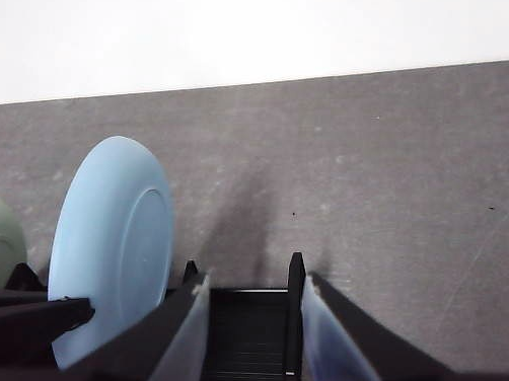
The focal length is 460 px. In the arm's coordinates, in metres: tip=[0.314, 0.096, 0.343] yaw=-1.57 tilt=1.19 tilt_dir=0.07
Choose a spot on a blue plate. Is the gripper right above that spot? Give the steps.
Blue plate: at (113, 241)
Where the gripper would land: below the image
Gap right in the image ≈ -0.124 m
Gap up in the image ≈ 0.143 m
Image right, in the arm's axes = (cos(yaw), sin(yaw)) = (cos(-1.57), sin(-1.57)) = (0.001, -1.000)
Image up, in the arm's axes = (-sin(yaw), cos(yaw)) = (1.000, 0.001)
Move = gap right · image right + gap up · image up = -0.124 · (0.001, -1.000) + 0.143 · (1.000, 0.001) = (0.143, 0.124) m
Goal = tip + move = (0.314, 0.096) + (0.143, 0.124) = (0.457, 0.220) m
Distance to move = √(0.143² + 0.124²) = 0.189 m
Lined up (within 0.02 m)? 0.189 ≥ 0.02, so no
